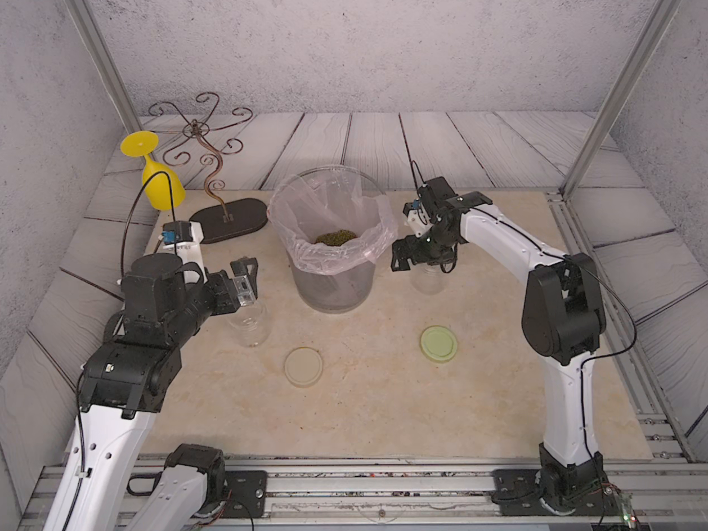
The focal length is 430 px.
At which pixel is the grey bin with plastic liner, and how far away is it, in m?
(308, 202), 0.932 m
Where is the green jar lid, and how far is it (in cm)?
(437, 342), 92.6 cm
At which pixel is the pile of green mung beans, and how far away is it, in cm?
(341, 235), 102.8 cm
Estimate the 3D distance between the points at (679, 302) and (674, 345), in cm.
9.1
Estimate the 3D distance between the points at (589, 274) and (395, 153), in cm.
68.9
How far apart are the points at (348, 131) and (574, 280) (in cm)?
69.6
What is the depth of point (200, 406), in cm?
84.9
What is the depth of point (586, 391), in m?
0.603
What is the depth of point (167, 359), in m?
0.468
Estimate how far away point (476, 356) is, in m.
0.914
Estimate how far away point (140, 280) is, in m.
0.466
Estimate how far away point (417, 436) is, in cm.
81.7
